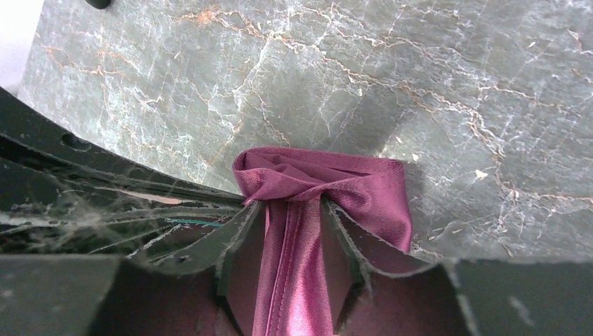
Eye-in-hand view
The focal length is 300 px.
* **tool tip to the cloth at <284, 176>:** 0.6 inches
